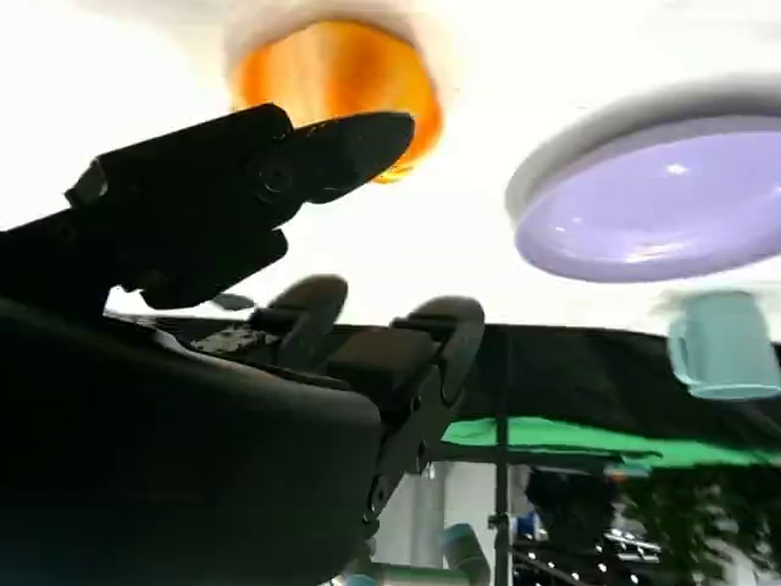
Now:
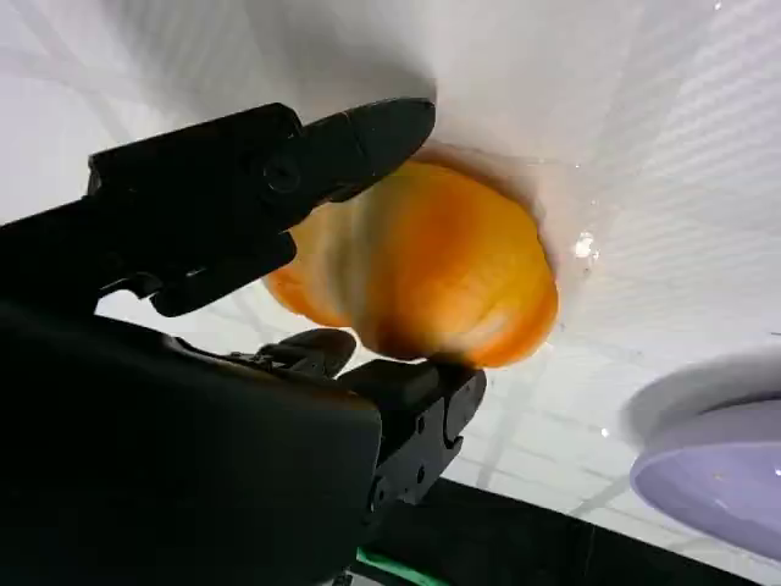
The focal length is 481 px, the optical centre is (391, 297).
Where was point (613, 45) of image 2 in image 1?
out of view
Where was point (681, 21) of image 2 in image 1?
out of view
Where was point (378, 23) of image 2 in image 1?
out of view
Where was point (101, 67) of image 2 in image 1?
out of view
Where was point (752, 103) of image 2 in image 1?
out of view
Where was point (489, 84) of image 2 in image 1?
out of view
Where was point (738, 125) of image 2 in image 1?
out of view
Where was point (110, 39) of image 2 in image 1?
out of view
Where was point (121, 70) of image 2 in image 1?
out of view
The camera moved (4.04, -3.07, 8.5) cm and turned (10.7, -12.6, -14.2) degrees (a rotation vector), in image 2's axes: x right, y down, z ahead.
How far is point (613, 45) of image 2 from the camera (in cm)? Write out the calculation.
Match in image 1: out of view, so can't triangulate
Estimated depth ≈ 9.1 cm
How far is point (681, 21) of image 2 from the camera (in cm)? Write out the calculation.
Match in image 1: out of view, so can't triangulate
Estimated depth ≈ 8.4 cm
